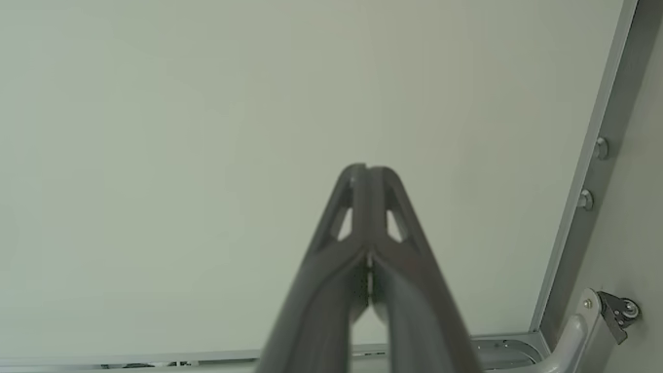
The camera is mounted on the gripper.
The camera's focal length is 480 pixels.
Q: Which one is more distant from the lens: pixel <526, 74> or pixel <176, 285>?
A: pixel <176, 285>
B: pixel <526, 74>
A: A
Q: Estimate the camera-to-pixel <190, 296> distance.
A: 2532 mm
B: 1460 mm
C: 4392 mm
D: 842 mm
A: D
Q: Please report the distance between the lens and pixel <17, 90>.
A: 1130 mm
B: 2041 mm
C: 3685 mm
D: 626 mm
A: D
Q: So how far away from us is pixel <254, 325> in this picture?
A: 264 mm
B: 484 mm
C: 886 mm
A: C
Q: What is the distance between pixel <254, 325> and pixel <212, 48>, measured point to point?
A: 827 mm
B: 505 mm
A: B
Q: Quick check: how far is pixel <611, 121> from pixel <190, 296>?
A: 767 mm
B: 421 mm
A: A
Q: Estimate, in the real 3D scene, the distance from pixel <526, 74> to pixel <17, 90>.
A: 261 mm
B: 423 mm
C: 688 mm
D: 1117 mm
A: C
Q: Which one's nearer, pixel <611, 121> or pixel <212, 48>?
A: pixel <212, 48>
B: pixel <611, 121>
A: A
